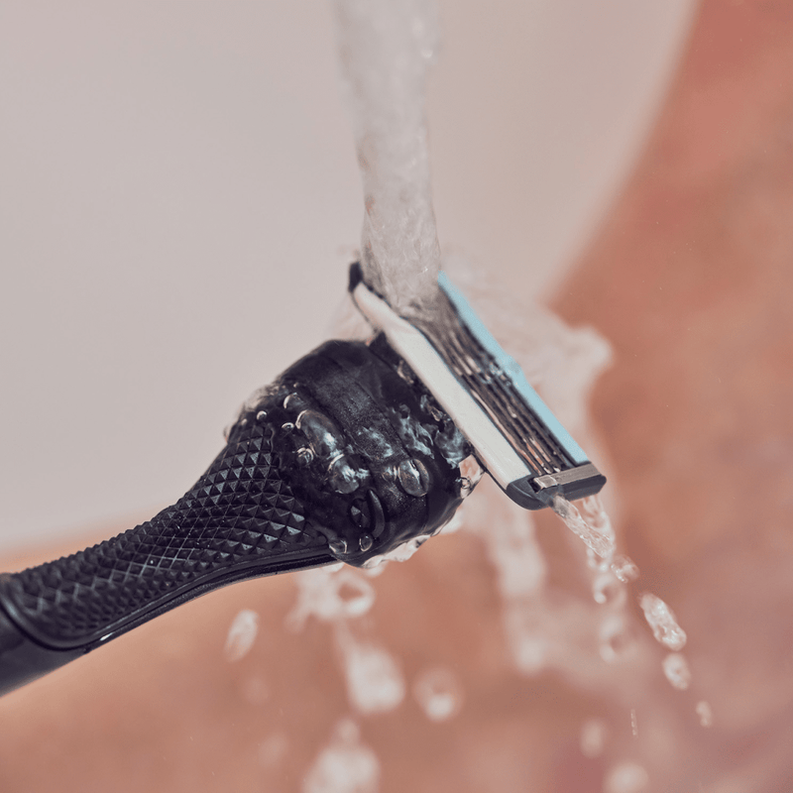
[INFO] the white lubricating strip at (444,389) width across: 3 mm
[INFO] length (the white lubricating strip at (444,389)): 31 mm
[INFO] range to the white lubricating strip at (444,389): 147 mm
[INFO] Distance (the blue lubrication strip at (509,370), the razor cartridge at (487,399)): 9 mm
